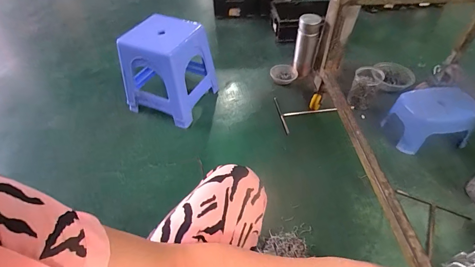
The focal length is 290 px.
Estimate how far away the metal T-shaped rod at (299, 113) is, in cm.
109.3
